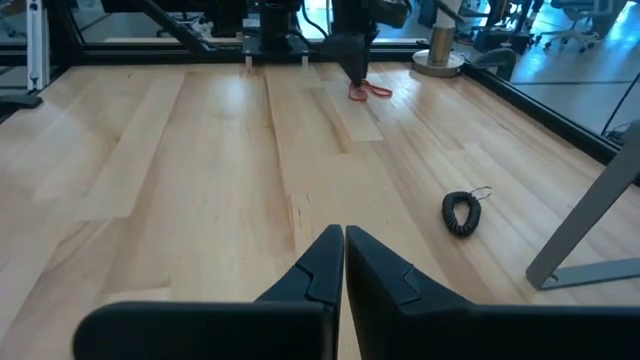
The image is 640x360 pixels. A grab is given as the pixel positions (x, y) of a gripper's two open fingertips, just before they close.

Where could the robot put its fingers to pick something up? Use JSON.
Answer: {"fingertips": [[429, 207], [490, 224]]}

